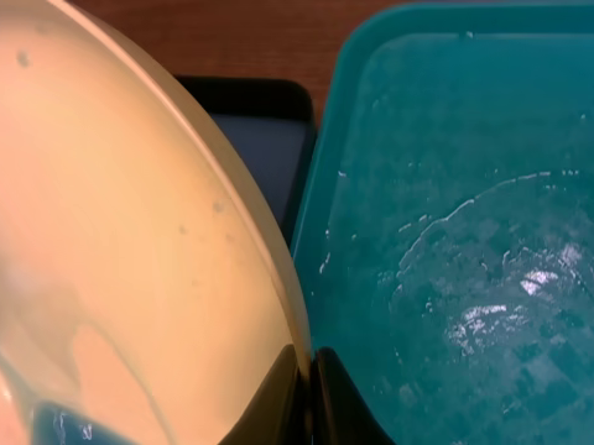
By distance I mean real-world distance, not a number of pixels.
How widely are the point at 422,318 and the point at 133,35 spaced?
0.349 m

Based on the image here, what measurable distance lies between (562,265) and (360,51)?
189mm

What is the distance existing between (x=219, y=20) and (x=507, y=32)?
8.97 inches

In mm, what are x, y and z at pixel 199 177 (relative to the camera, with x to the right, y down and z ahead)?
(-23, -11, 97)

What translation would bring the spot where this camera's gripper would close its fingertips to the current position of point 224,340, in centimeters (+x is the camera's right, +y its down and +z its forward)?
(-2.2, -0.2, 1.6)

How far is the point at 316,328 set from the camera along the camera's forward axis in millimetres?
240

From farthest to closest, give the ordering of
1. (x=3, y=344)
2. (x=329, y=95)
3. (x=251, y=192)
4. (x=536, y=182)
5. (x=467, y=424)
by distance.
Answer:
(x=329, y=95) → (x=536, y=182) → (x=467, y=424) → (x=3, y=344) → (x=251, y=192)

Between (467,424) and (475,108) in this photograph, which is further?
(475,108)

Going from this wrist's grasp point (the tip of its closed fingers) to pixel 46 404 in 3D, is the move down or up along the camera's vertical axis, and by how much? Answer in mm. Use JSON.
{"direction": "down", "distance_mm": 37}

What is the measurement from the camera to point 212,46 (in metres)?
0.338

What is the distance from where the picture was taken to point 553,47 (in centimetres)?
24.8

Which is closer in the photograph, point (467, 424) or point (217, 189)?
point (217, 189)

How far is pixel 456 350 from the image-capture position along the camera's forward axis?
0.215 m

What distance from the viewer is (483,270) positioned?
0.223 m

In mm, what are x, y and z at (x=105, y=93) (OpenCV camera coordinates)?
(-47, -32, 100)

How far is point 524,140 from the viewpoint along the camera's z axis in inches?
9.32

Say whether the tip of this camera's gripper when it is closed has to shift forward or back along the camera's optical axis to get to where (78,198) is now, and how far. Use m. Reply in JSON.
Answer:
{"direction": "forward", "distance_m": 0.027}

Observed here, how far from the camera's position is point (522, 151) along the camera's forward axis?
235mm

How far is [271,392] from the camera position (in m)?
0.070

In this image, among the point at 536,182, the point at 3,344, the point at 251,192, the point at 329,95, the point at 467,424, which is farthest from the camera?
the point at 329,95

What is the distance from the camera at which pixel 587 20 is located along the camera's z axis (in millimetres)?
242

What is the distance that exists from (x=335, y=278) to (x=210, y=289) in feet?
0.479

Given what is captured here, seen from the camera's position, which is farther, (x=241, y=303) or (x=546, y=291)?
(x=546, y=291)

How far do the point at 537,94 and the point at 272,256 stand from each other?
23.2cm

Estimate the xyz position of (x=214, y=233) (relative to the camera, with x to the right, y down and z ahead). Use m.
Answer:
(-0.021, 0.003, 0.102)

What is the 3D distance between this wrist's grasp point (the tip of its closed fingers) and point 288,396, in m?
0.027

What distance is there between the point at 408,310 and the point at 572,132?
0.467 feet
